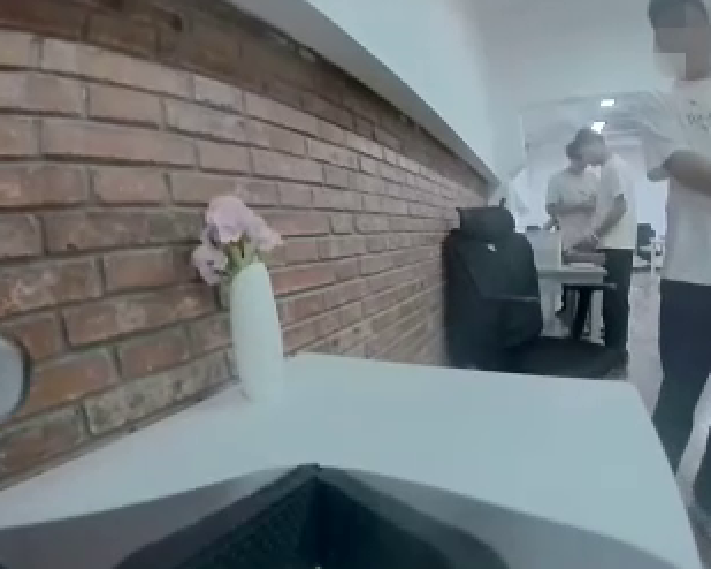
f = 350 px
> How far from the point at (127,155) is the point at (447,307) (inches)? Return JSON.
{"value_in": 57.6}
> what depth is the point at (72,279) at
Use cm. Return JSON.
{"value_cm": 33.9}
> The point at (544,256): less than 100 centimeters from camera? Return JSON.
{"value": false}
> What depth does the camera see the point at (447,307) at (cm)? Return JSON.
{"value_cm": 162.9}
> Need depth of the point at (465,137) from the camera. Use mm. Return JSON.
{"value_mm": 1593}
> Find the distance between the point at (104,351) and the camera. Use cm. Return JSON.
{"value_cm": 36.9}
